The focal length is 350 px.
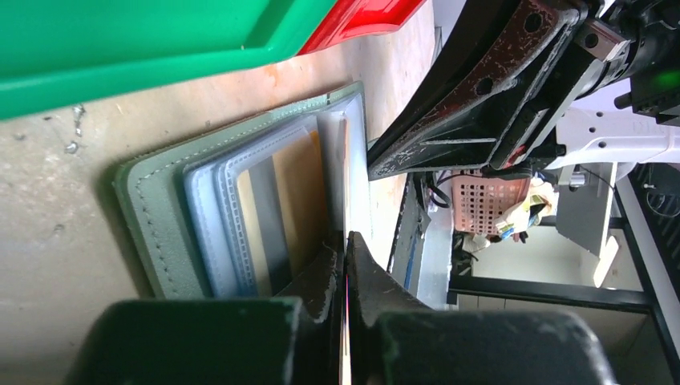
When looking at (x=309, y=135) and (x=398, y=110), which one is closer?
(x=309, y=135)

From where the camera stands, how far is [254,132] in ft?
0.367

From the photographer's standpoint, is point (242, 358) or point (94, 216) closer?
point (242, 358)

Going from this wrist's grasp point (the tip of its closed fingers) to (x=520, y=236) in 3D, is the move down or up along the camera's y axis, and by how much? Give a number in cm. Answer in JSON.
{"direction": "down", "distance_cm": 9.7}

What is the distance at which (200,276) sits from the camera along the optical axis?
90 mm

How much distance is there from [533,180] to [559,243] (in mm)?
4066

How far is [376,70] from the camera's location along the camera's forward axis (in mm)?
253

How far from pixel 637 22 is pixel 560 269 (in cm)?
472.4

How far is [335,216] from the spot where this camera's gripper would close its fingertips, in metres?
0.010

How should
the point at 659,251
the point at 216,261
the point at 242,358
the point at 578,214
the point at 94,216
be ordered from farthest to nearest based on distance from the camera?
the point at 659,251
the point at 578,214
the point at 216,261
the point at 94,216
the point at 242,358

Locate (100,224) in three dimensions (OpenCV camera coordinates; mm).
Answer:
(-49, 6, 68)

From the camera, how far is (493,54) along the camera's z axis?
167 millimetres

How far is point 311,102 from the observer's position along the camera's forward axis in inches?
5.85

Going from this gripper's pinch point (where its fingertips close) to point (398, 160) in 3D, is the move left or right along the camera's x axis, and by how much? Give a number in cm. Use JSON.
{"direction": "right", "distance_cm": 3.2}

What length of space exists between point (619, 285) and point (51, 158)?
510.1 cm

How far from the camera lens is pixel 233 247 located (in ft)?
0.309

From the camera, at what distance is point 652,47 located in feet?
0.661

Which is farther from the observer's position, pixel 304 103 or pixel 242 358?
pixel 304 103

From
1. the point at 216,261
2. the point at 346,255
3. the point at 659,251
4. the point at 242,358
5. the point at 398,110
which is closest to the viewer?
the point at 242,358

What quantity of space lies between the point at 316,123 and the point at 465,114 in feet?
0.320

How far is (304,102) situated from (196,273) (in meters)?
0.083

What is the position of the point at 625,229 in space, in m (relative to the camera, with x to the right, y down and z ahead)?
(3.399, 0.452, 4.153)

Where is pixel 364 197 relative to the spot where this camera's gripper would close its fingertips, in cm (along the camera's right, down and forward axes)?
(1.1, -1.6, 5.8)

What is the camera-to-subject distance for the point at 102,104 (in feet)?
0.223

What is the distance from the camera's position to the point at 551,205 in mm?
879

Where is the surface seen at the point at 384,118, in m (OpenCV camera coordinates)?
(0.031, -0.060, 0.280)
